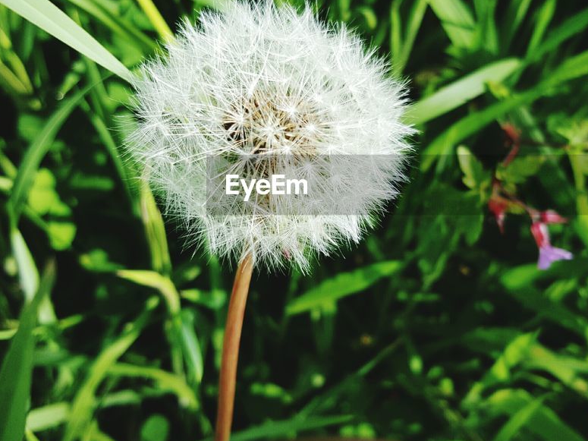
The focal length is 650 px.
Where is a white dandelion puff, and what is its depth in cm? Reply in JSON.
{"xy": [271, 129], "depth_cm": 10.2}
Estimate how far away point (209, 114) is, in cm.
10.3
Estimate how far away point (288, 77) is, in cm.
10.6
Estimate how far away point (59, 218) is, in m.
0.143
